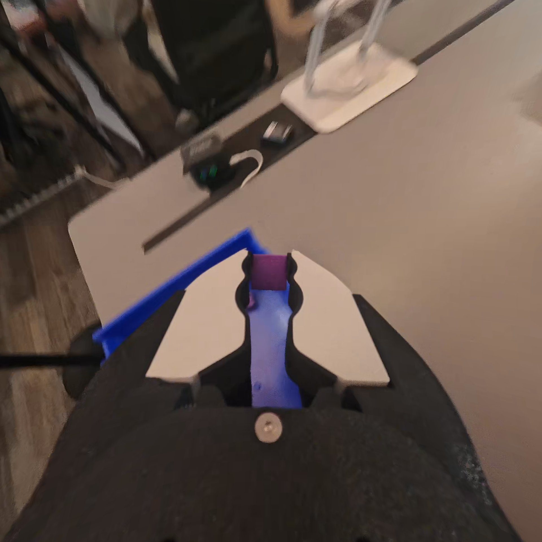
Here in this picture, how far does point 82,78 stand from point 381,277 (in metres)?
1.64

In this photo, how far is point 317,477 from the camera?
43 millimetres

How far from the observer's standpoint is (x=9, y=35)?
3.406 feet

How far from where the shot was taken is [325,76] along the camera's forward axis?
470 millimetres

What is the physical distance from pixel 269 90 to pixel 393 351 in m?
0.60

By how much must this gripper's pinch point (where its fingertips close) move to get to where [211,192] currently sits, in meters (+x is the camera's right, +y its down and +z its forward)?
(-0.111, -0.137, 0.281)

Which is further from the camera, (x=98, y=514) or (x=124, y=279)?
(x=124, y=279)

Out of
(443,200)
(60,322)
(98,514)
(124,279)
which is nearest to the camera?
(98,514)

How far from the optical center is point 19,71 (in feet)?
7.52

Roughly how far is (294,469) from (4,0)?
66.66 inches

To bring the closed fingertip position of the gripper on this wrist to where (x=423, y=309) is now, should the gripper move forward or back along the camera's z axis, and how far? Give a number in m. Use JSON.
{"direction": "forward", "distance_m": 0.157}

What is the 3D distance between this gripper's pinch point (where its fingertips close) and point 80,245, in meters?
0.47

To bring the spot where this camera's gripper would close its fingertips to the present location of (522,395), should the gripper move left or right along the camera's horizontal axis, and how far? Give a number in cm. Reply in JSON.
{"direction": "right", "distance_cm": 28.2}

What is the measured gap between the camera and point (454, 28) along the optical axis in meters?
0.47

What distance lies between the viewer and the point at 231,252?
28.1 centimetres

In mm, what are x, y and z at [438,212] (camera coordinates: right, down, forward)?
(251, -87, 341)

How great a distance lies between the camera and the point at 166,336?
0.07 metres

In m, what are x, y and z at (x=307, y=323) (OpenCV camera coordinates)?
(0.013, 0.019, 0.080)

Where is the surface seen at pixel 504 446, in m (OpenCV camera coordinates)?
(0.249, 0.187, 0.242)

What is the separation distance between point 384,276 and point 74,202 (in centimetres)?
201.0

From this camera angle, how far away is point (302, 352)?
0.230ft

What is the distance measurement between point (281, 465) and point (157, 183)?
20.37 inches

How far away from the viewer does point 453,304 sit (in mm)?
296

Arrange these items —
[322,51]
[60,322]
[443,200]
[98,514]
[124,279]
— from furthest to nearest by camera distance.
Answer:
[322,51], [60,322], [124,279], [443,200], [98,514]

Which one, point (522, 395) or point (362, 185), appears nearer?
point (522, 395)

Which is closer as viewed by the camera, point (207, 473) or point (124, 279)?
point (207, 473)

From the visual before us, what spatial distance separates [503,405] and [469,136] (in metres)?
0.40
